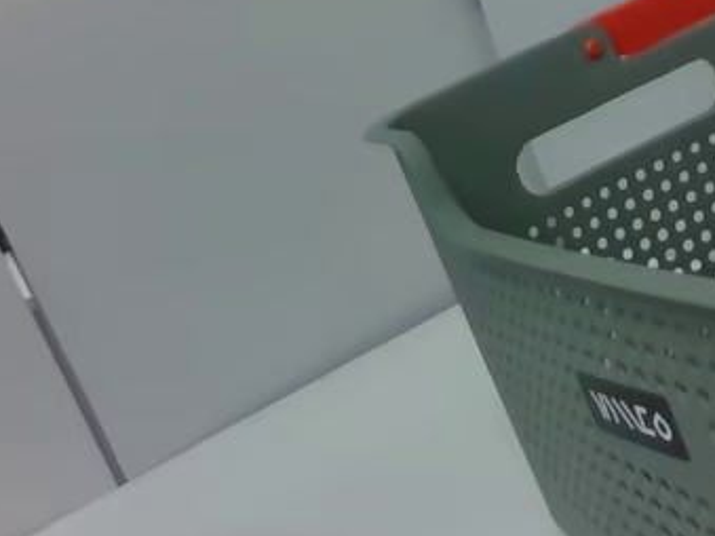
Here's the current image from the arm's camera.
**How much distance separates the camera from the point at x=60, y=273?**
I'd say 85.7 cm.

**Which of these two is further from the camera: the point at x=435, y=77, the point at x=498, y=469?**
Probably the point at x=435, y=77.

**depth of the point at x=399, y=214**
Approximately 92.8 cm.

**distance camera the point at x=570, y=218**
58.7 cm.

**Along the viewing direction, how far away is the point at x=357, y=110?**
It's about 90.4 cm away.

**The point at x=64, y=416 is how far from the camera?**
About 87.3 cm from the camera.

